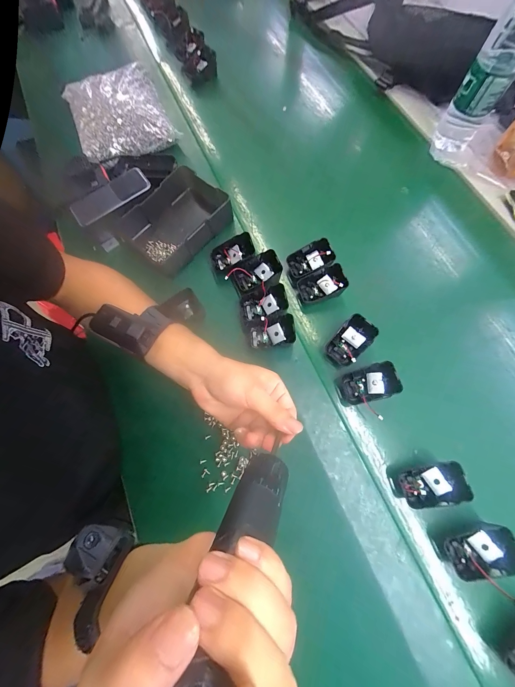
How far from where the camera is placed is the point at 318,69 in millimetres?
615

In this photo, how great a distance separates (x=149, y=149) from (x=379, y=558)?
719 mm

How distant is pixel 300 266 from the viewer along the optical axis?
0.438 meters

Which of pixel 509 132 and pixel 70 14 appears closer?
pixel 509 132

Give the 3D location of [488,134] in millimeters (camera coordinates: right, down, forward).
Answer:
(415, -375, 486)

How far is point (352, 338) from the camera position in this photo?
38.7 centimetres

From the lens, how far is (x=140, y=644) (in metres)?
0.103

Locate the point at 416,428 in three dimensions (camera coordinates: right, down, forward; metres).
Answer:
(0.286, 0.154, 0.489)

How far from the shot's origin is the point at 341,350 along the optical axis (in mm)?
392

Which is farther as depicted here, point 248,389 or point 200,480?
point 200,480

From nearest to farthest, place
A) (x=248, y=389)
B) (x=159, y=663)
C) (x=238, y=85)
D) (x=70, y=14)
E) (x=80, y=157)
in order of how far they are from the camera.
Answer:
1. (x=159, y=663)
2. (x=248, y=389)
3. (x=80, y=157)
4. (x=70, y=14)
5. (x=238, y=85)

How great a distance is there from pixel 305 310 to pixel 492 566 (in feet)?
1.220

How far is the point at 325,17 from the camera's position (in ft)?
1.918

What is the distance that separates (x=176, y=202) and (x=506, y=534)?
0.649 m

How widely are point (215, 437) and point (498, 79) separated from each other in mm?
663

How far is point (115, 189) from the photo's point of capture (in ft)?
1.443

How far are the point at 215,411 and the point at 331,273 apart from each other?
263 millimetres

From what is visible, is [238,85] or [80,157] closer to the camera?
[80,157]

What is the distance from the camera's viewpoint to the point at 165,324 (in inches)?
12.15

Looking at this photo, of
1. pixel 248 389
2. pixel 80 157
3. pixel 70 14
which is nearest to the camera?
pixel 248 389

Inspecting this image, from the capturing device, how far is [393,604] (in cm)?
30.6

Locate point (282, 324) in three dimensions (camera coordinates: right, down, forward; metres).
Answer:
(0.034, -0.026, 0.378)

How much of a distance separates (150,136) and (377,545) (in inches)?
28.29
